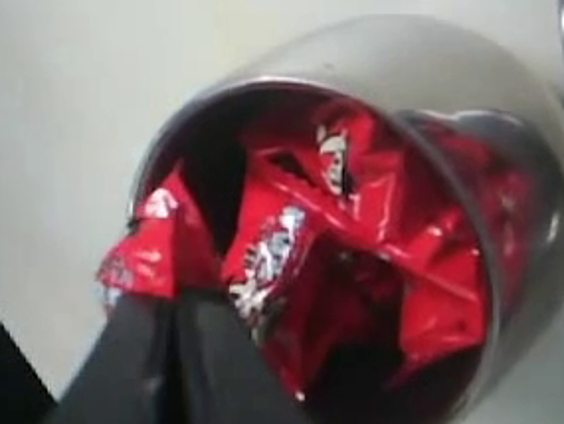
| true distance point column 12, row 347 to point column 551, row 171 (inches) | 8 |
| depth separation point column 551, row 171 to point column 76, row 355 (inches) | 5 |
| depth reading for point column 373, row 240 (inches) | 7 |
| more distant of point column 331, row 12 / point column 90, row 141 | point column 90, row 141 |
| distance from camera to point column 12, row 347 (inches) | 12 |
| distance point column 90, row 141 to point column 76, row 355 (inches) | 3 |
| distance from camera to point column 44, row 113 (inches) | 11 |
